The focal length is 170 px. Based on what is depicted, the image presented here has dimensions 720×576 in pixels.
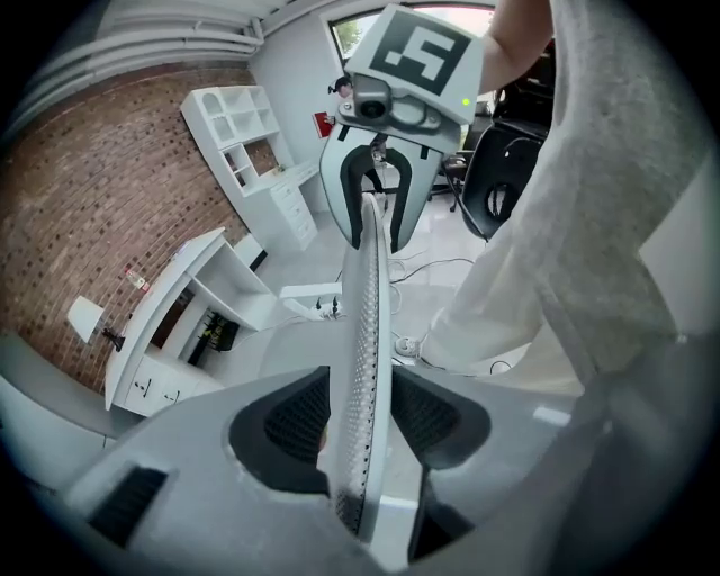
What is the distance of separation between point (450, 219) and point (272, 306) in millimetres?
1877

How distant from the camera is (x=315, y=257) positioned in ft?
5.528

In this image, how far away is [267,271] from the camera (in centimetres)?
175.3

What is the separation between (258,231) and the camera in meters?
1.696

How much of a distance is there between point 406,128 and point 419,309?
1026 mm

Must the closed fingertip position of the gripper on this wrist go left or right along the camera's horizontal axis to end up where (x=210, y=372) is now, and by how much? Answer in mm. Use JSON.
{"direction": "left", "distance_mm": 1255}

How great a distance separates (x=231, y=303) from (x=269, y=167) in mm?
1813

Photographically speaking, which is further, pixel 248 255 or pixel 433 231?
pixel 248 255

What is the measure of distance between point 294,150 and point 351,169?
266.5 centimetres

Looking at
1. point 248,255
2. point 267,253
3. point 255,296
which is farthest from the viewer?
point 267,253

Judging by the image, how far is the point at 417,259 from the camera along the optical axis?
4.304 feet

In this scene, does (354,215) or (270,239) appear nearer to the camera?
(354,215)

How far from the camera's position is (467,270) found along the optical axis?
1.126 m

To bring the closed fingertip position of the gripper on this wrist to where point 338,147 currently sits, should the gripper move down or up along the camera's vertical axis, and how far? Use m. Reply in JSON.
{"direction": "up", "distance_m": 0.162}

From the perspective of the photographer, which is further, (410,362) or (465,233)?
(465,233)

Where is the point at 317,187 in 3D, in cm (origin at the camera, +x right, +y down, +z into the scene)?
(-56.9, -129.6, 206.2)

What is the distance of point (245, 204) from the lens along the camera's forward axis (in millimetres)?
1425

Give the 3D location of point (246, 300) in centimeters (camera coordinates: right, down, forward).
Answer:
(-101.6, 15.1, 135.8)

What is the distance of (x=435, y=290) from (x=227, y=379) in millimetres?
1662

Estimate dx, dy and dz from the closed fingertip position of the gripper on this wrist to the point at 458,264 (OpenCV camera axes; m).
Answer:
(0.731, -0.198, 1.067)

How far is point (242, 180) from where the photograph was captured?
1.482m

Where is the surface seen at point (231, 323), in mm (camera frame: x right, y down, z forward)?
(-1153, 352, 1288)

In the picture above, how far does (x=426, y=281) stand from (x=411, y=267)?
0.610 feet

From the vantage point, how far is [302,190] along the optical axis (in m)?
2.113

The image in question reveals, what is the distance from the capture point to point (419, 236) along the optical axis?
149.0 cm

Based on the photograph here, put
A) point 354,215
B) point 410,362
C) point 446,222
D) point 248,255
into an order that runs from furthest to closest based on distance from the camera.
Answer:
1. point 248,255
2. point 446,222
3. point 410,362
4. point 354,215

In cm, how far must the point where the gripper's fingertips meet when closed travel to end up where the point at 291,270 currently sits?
169.6
